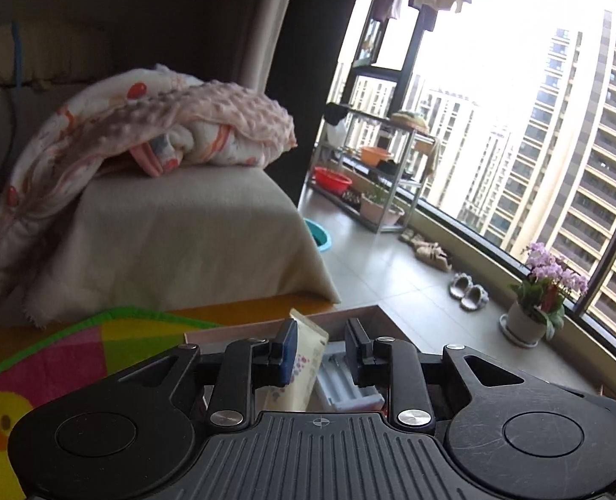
1. Guess how far point column 571, row 252 is from the lens.
1. 2.92 m
2. 1.50 m
2
2. Is point column 382, row 165 more distant from the camera than 4 m?
1. No
2. Yes
1
3. Point column 421, row 71 is how far from the camera?
1. 0.57 m
2. 1.12 m
3. 2.18 m
4. 0.29 m
3
4. Find the distance between point column 143, row 48 and the camera.
1. 1.50 m
2. 0.69 m
2
5. Tell me whether point column 385, row 198 is closer to the camera than point column 82, row 257.
1. Yes
2. No
2
6. How far are point column 382, row 165 and point column 571, row 252 from each other?
1. 1.42 m
2. 0.83 m
1
